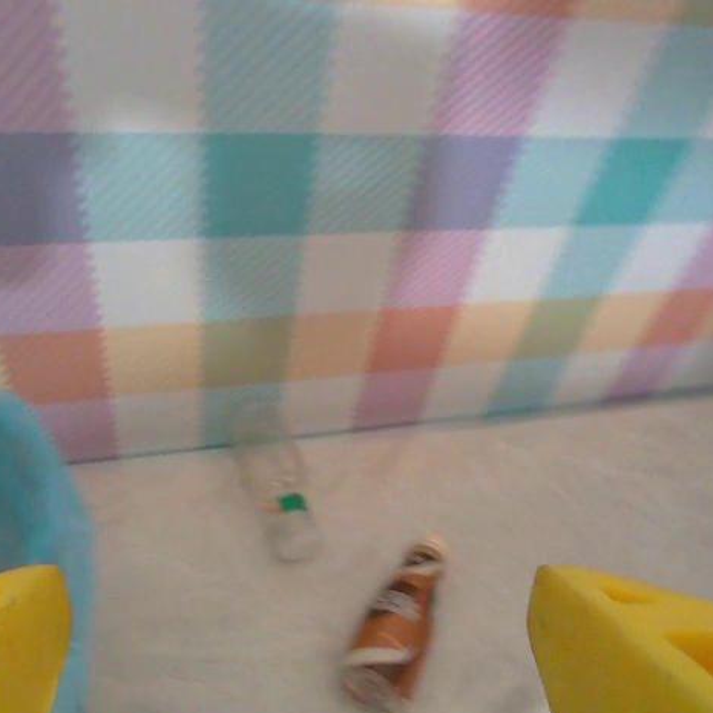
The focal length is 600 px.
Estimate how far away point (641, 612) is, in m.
0.07
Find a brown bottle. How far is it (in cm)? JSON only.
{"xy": [384, 660], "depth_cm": 45.3}
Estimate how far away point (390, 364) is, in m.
0.65
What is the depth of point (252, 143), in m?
0.44
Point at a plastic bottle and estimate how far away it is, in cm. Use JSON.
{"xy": [267, 456], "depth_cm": 60.2}
